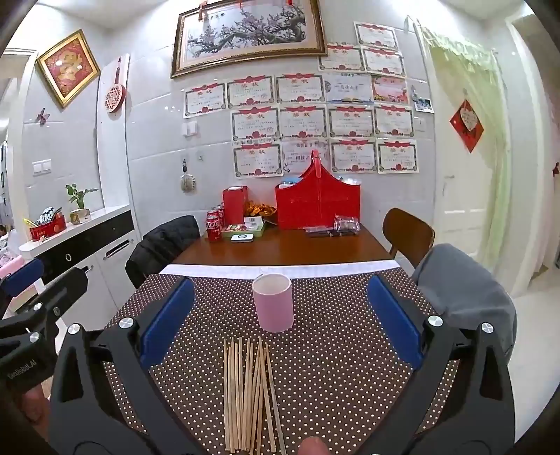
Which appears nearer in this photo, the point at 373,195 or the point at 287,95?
the point at 287,95

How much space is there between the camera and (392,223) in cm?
100.5

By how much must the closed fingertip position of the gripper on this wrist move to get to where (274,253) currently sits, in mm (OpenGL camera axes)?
(-26, -105, -676)

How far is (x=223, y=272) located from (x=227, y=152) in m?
0.747

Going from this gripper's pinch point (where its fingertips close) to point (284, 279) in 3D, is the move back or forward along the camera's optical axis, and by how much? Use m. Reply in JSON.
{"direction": "forward", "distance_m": 0.314}

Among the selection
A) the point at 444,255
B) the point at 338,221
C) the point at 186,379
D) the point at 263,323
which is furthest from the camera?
the point at 338,221

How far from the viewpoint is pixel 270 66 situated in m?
1.020

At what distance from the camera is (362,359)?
32.0cm

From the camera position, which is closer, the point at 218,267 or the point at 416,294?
the point at 416,294

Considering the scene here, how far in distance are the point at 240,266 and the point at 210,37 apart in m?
1.360

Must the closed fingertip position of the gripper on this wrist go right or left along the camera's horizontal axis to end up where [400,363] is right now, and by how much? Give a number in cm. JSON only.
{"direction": "right", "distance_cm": 22.1}

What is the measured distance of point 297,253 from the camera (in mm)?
794

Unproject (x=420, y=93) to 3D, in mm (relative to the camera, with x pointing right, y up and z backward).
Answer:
(874, 769, -982)

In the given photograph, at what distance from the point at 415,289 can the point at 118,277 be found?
1597mm

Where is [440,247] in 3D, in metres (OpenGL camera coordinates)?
(0.516, -0.100, -0.552)

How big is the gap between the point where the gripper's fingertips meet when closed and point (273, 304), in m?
0.301

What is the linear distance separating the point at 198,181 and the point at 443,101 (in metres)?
1.771

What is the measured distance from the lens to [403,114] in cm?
103.6

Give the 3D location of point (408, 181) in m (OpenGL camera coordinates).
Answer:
(0.778, 0.214, -1.145)

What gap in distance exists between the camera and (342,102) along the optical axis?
1.054 m

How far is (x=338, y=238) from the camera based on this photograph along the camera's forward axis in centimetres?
90.0

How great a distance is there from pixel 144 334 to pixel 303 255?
2.403ft

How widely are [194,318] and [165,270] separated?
0.320 m

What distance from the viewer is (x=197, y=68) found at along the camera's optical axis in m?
1.015

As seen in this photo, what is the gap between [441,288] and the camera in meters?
0.483

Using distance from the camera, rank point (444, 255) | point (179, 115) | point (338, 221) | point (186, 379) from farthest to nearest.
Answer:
point (179, 115) → point (338, 221) → point (444, 255) → point (186, 379)

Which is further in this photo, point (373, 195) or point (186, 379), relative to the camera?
point (373, 195)
